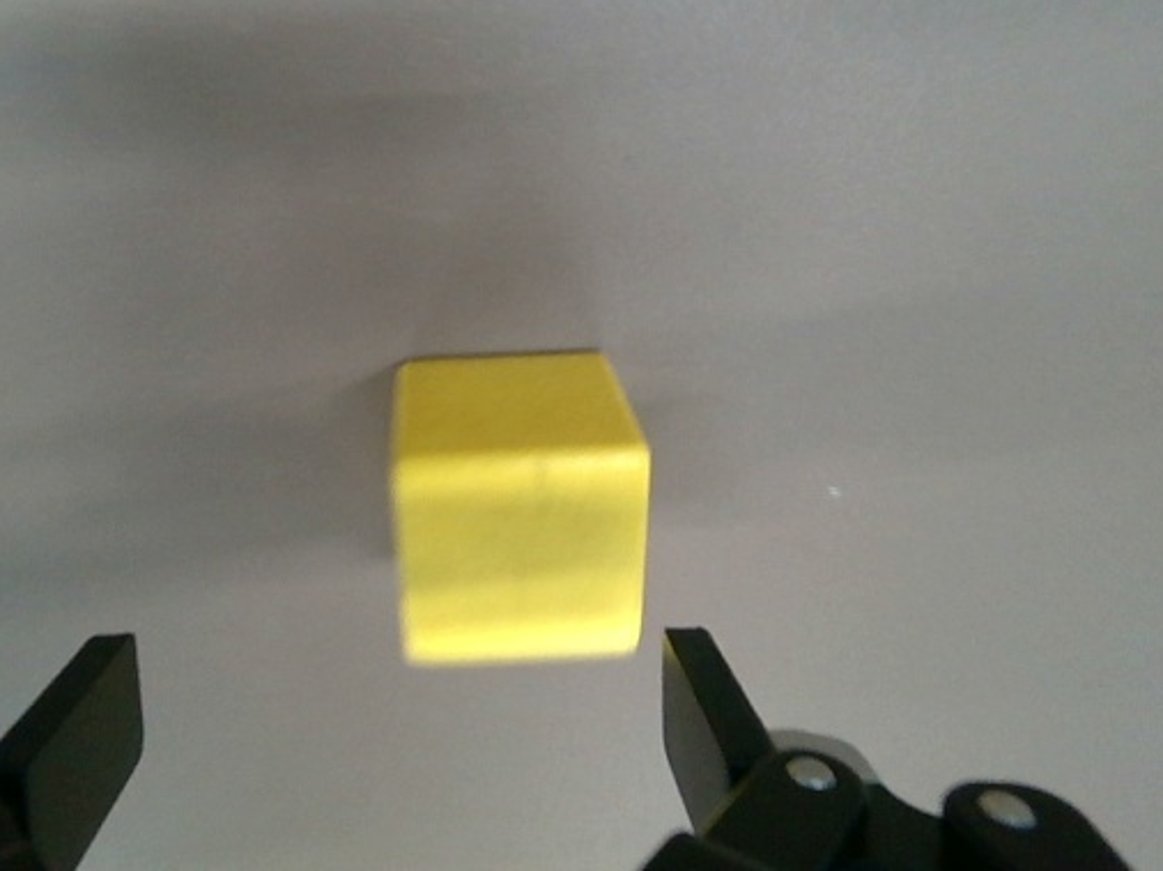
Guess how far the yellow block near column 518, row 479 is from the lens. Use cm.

18.0

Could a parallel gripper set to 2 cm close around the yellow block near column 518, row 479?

no

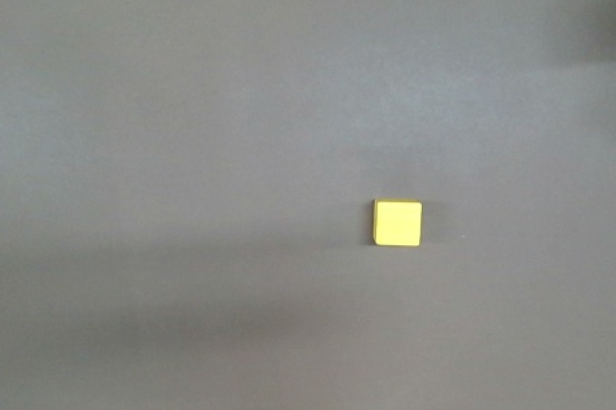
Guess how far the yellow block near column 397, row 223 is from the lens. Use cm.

58.8

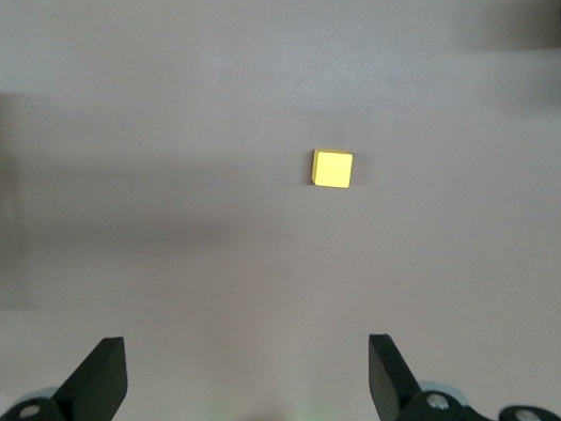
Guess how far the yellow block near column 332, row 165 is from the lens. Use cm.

60.1

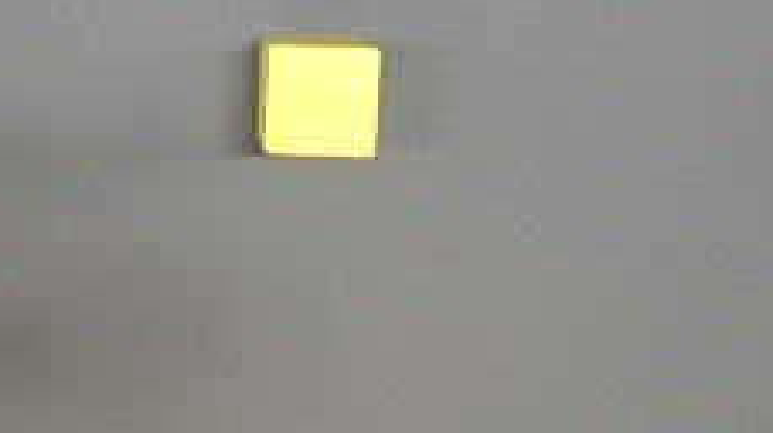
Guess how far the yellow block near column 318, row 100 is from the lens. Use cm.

58.7

